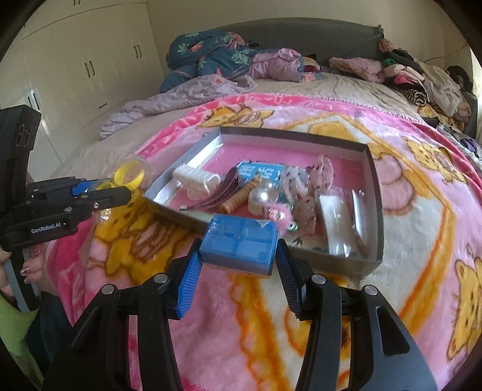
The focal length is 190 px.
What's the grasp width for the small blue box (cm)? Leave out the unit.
4.1
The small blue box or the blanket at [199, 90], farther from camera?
blanket
